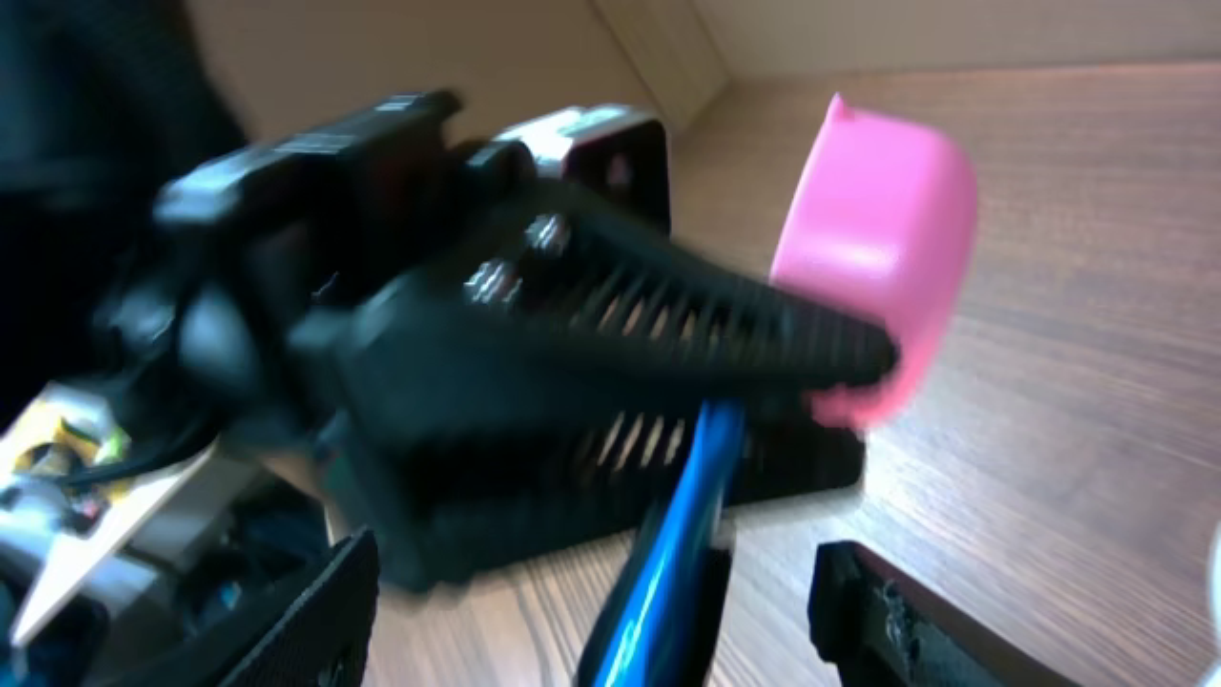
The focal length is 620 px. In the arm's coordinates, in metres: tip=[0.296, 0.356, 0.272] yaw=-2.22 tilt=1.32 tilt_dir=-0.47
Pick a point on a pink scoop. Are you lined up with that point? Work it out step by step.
Pink scoop: pixel (880, 226)
Going straight down, the gripper lands at: (636, 593)
Error right in the image ≈ 0.058 m
Error up in the image ≈ 0.051 m
Image right, in the arm's axes = (cos(yaw), sin(yaw)) = (cos(-2.22), sin(-2.22)) = (-0.605, -0.797)
Image up, in the arm's axes = (-sin(yaw), cos(yaw)) = (0.797, -0.605)
Move = error right * image right + error up * image up = 0.058 * (-0.605, -0.797) + 0.051 * (0.797, -0.605) = (0.006, -0.077) m
New position = tip + move = (0.296, 0.356) + (0.006, -0.077) = (0.302, 0.279) m
Distance to move = sqrt(0.006^2 + (-0.077)^2) = 0.077 m
Lined up (within 0.02 m)? 0.077 >= 0.02, so no
